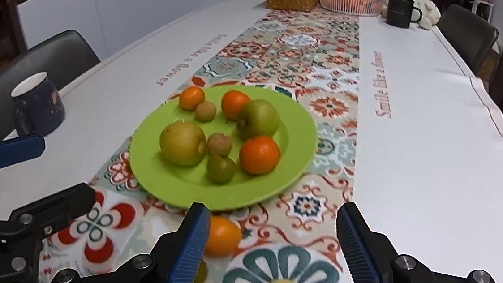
Should the camera swing left or right to bring the dark mug toward the centre of the view?
A. right
B. left
B.
Would the centre of the photo get closer to the dark mug if the dark mug were nudged slightly leftward?
A. no
B. yes
A.
